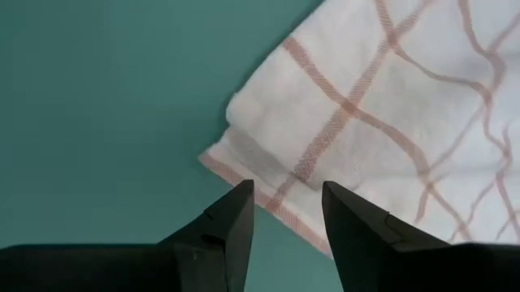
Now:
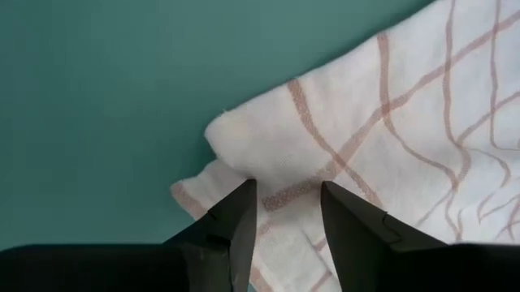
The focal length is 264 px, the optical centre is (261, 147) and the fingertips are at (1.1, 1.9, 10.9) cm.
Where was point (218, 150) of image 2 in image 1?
[234, 122]
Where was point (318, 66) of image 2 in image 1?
[308, 15]
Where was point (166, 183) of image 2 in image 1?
[194, 154]
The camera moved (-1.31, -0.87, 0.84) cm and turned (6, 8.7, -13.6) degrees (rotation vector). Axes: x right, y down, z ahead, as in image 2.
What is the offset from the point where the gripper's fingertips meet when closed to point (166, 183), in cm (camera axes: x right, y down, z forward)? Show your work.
Same point in image 1: (194, 154)
Lens distortion: small
With the camera's turn undone = (194, 154) rotated by (-6, -8.7, 13.6) degrees = (146, 161)
Shift in y = 161 - 183 = -22 px
Pixels from centre = 161 - 147 = 14 px
Depth = (focal length * move down - pixels from centre * move ahead) / shift = (264 * (-0.87) - 14 * 0.84) / (-22) = (-229.68 - 11.76) / (-22) = -241.44 / (-22) = 11.0 cm
Right of the camera = (x - centre x) * depth / focal length = (166 - 261) * 11.0 / 264 = -4.0 cm
Down from the camera = (y - centre y) * depth / focal length = (183 - 147) * 11.0 / 264 = 1.5 cm
Offset = (right, down, depth) - fingertips = (-4.0, 1.5, 11.0) - (1.1, 1.9, 10.9) = (-5.1, -0.4, 0.1) cm
Between the fingers? no
